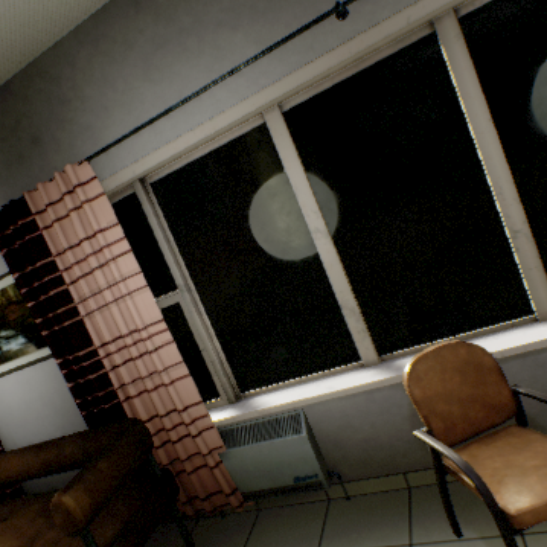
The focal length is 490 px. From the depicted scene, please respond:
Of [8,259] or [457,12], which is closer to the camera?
[457,12]

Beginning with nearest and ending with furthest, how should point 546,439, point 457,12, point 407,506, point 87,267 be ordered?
point 546,439
point 457,12
point 407,506
point 87,267

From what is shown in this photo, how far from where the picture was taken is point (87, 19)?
2.86 meters

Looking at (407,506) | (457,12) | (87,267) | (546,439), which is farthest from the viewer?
(87,267)

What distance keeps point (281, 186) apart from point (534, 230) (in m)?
1.33

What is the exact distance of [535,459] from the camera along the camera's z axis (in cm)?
215

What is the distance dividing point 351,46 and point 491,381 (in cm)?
175

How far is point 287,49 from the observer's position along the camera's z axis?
266cm

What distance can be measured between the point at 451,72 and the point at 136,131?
5.48 feet

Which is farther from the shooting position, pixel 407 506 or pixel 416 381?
pixel 407 506

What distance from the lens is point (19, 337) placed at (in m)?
3.48

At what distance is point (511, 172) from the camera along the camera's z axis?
272 centimetres

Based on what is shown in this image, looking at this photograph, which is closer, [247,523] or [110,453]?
[110,453]

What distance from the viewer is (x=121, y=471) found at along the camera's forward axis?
2623 mm

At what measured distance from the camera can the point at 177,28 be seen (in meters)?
2.76

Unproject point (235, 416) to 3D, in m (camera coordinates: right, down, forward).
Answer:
(-0.26, 0.93, 3.06)

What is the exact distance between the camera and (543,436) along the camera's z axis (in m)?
2.30

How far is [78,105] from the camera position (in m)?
2.98

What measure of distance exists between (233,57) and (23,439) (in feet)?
10.8

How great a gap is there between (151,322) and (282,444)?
3.69 feet

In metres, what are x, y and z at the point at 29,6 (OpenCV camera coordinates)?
(-1.27, -1.37, 2.46)

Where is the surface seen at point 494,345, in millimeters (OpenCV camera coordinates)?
(1117, 386, 2712)

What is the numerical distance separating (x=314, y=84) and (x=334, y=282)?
3.64 feet
